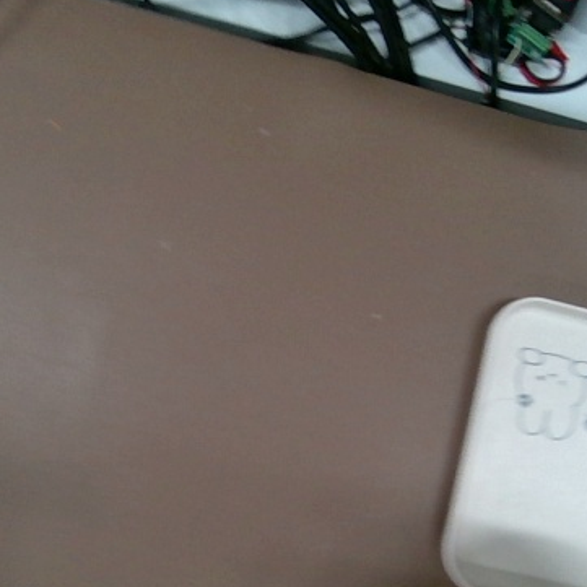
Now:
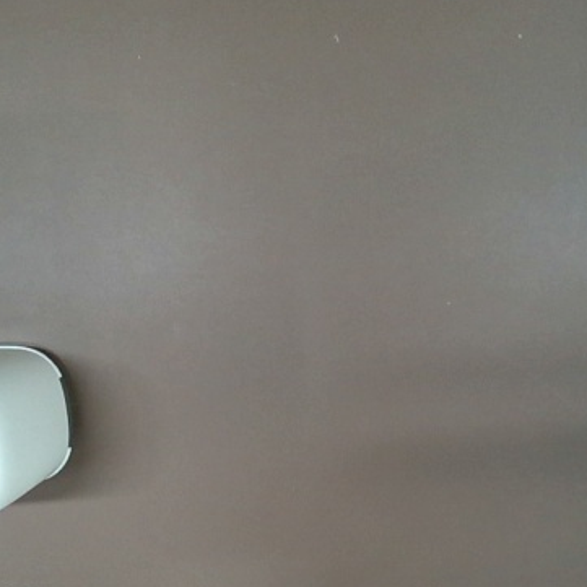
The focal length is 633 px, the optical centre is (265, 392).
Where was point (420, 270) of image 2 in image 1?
[178, 551]
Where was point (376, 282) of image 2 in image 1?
[119, 548]
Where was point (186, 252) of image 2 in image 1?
out of view
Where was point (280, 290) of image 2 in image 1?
out of view
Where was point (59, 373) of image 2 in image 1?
out of view
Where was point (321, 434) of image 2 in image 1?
out of view
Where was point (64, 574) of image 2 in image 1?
out of view
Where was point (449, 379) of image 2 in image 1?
out of view
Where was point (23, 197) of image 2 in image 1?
out of view
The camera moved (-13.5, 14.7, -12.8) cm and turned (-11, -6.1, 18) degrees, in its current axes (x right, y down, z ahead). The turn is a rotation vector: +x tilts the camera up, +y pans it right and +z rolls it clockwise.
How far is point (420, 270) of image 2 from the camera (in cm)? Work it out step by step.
In image 1: (178, 551)
Lens distortion: small
Corrected for the turn = (178, 551) rotated by (11, 6.1, -18) degrees = (279, 435)
Shift in y = 435 − 270 = 165 px
Pixels from centre = 435 − 392 = 43 px
Depth = (focal length × move down − pixels from centre × move ahead) / shift = (633 × 14.7 − 43 × (-12.8)) / 165 = (9305.1 − (-550.4)) / 165 = 9855.5 / 165 = 59.7 cm
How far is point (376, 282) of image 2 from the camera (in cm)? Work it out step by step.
In image 1: (119, 548)
Lens distortion: small
Corrected for the turn = (119, 548) rotated by (11, 6.1, -18) degrees = (225, 449)
Shift in y = 449 − 282 = 167 px
Pixels from centre = 449 − 392 = 57 px
Depth = (focal length × move down − pixels from centre × move ahead) / shift = (633 × 14.7 − 57 × (-12.8)) / 167 = (9305.1 − (-729.6)) / 167 = 10034.7 / 167 = 60.1 cm
